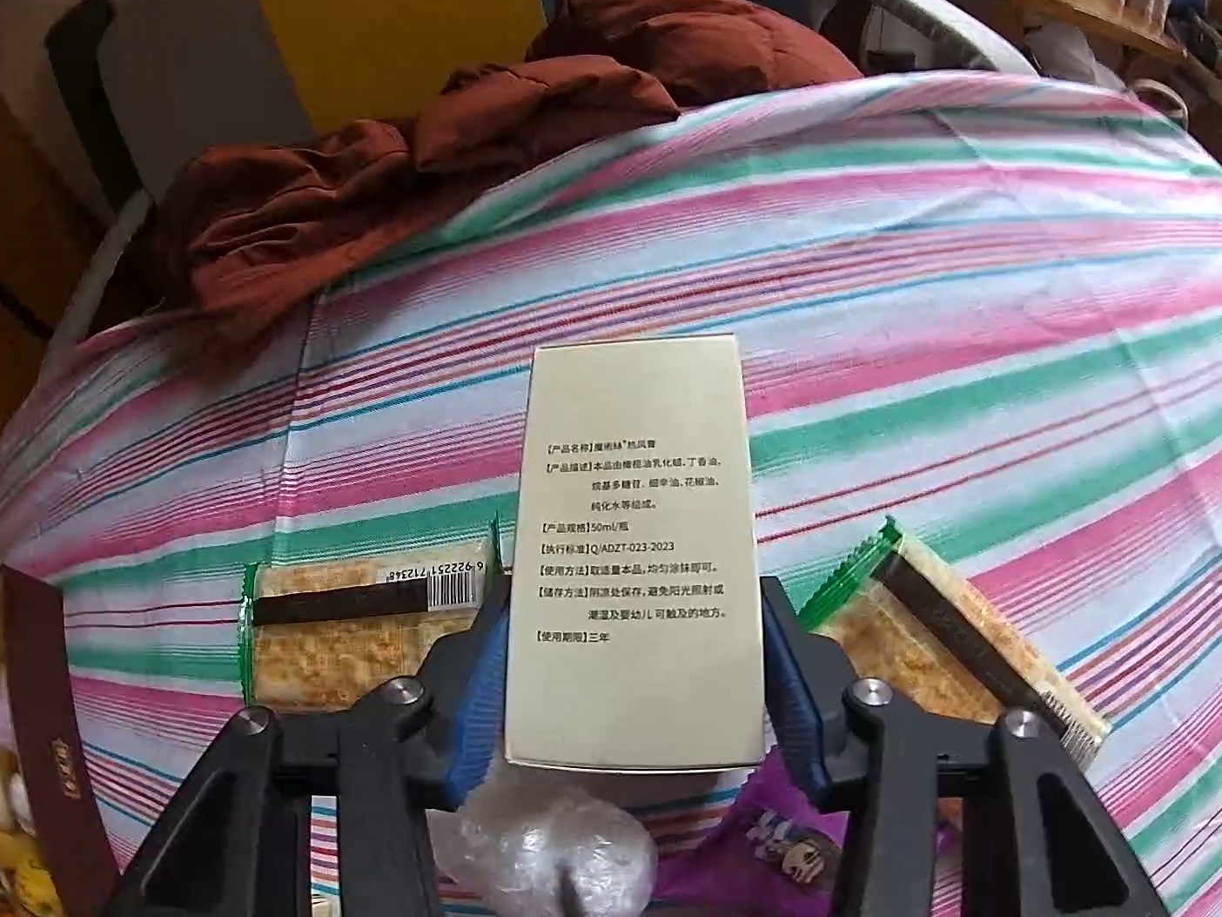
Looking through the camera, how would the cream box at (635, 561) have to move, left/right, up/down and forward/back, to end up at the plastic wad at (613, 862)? Left by 0 in, down by 3 in and back by 1 in
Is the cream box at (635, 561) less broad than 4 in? Yes
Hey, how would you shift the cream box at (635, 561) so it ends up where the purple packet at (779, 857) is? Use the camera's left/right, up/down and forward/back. Right by 1 in, down by 3 in and back by 1 in
